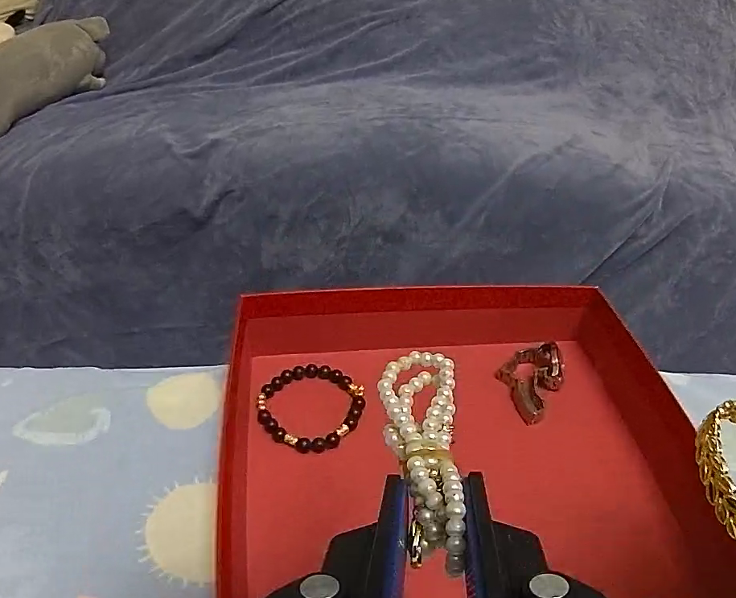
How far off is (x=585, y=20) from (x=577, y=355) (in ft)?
3.297

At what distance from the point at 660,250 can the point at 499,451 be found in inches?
24.59

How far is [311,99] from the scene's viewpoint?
808mm

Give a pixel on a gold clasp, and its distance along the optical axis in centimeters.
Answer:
(429, 457), 12.3 centimeters

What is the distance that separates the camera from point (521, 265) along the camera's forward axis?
2.350 ft

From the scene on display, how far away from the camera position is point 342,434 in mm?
272

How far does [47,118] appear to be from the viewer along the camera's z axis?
0.763 meters

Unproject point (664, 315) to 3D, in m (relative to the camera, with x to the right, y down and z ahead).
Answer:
(0.501, 0.015, 0.743)

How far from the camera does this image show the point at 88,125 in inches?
28.40

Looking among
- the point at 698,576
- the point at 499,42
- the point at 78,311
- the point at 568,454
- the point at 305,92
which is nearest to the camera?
the point at 698,576

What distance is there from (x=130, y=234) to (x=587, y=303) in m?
0.634

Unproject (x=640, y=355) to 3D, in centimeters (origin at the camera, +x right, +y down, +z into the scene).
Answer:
(16.6, 3.1, 27.1)

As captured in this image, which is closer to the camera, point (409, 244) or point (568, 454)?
point (568, 454)

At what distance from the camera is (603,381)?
311mm

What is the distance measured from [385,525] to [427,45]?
102.2 cm

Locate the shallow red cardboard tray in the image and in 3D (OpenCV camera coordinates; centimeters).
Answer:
[610, 485], at (13.8, 10.5, 24.6)

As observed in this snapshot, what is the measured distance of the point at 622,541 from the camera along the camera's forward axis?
217mm

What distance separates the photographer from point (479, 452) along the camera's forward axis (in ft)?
0.880

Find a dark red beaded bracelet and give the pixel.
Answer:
[311,410]

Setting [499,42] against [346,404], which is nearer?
[346,404]
